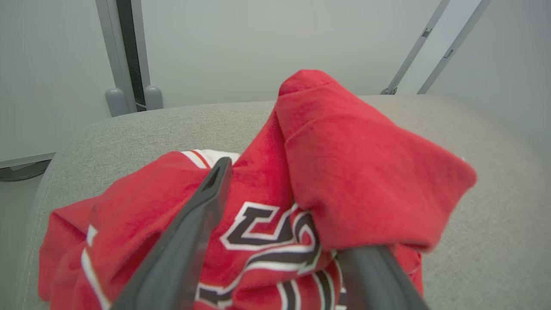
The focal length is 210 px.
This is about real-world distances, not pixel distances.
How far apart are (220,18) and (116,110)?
33.3 centimetres

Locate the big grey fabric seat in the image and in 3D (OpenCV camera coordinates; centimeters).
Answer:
[495, 215], at (27.3, 7.7, 24.3)

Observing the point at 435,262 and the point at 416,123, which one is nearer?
the point at 435,262

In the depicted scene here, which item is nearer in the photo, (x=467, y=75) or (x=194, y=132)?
(x=194, y=132)

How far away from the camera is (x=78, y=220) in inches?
4.81

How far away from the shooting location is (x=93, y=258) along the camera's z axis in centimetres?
7.7

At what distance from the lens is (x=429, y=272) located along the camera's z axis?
17.4cm

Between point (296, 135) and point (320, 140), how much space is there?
16 mm

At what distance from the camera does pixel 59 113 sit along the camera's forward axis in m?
0.443

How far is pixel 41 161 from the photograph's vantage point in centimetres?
52.2

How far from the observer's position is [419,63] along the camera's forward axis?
0.911 meters

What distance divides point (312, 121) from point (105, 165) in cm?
21.1

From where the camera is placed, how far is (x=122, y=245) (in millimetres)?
78

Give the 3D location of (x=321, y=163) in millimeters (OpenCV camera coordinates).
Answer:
(19, 4, 83)

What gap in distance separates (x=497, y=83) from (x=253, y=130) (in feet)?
3.074

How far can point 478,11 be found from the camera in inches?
27.53

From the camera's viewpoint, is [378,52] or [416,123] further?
[378,52]

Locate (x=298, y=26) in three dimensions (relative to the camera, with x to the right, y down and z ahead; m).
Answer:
(0.068, -0.354, 0.579)
